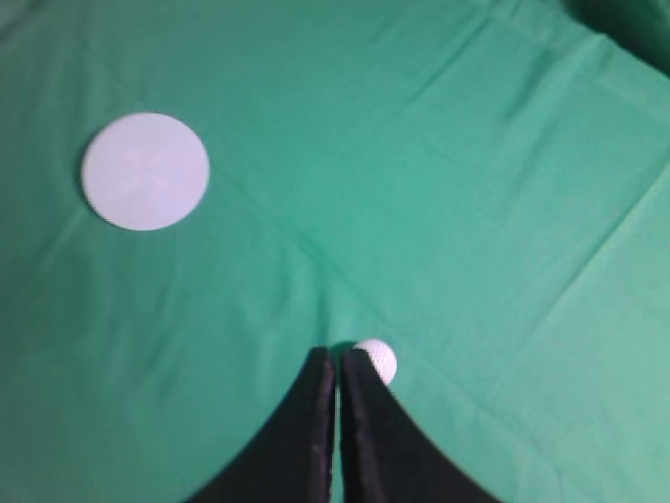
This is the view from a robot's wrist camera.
- pixel of the white plate: column 147, row 171
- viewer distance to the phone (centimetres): not in this picture
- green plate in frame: false
- closer to viewer the point at column 507, row 82 vs the point at column 400, row 346: point at column 400, row 346
